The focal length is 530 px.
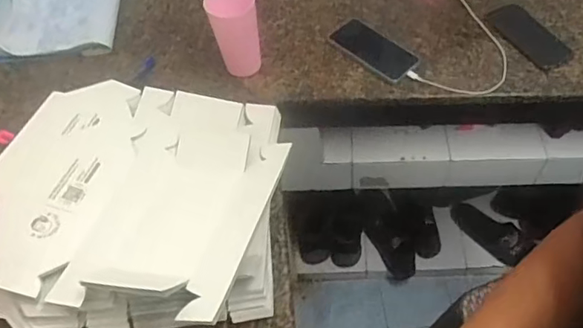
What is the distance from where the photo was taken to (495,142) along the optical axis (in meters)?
1.043

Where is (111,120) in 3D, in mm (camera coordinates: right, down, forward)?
(-270, -67, 856)

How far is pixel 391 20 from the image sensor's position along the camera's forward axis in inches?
39.07

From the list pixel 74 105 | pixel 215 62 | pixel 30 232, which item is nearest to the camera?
pixel 30 232

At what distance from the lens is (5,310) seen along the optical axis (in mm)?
721

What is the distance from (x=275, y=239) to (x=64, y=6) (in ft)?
2.151

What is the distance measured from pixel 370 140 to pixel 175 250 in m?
0.468

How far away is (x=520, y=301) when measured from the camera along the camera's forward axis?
1.314 ft

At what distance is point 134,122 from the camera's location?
2.818ft

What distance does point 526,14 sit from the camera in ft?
3.167

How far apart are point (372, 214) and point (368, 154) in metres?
0.532

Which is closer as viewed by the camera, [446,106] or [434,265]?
[446,106]

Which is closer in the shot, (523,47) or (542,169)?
(523,47)

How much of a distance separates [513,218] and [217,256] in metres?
1.124

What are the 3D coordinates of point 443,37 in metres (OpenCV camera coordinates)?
(0.283, -0.234, 0.953)

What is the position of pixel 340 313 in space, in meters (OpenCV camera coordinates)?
(0.146, 0.428, 1.541)

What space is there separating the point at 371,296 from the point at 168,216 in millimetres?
958

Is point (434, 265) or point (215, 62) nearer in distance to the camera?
point (215, 62)

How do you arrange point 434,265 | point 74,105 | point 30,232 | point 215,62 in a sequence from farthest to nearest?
point 434,265 > point 215,62 > point 74,105 > point 30,232

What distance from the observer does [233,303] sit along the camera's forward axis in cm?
68.6

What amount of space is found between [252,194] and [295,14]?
45.0 cm

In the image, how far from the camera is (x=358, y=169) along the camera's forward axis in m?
1.087

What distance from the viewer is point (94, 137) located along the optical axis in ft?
2.739
